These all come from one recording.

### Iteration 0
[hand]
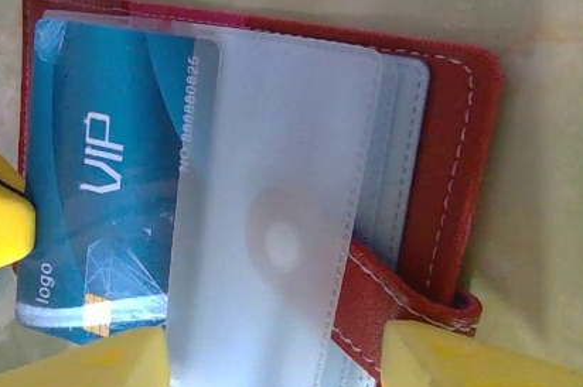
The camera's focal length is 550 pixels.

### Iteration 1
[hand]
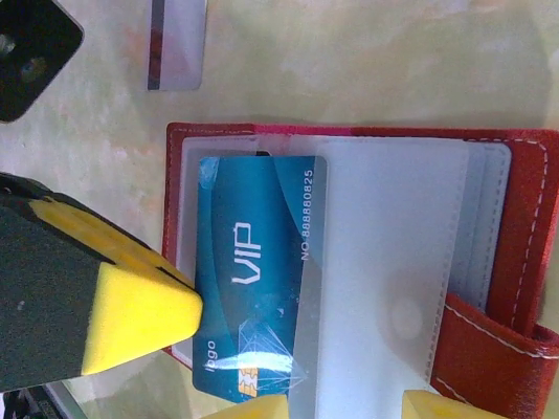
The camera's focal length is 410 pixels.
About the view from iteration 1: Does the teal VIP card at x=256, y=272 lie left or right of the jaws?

Left, as far as I can tell.

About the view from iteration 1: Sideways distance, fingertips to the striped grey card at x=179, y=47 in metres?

Approximately 0.073 metres left.

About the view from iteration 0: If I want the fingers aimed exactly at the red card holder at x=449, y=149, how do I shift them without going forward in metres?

You'd go 0.028 metres right and 0.033 metres up.

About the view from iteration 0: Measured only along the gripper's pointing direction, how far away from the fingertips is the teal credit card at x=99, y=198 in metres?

0.052 metres from the fingertips.

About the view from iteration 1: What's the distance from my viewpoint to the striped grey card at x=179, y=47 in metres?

Depth: 0.182 metres.

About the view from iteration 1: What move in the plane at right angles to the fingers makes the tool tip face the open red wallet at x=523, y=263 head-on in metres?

Roughly 0.038 metres right and 0.034 metres up.

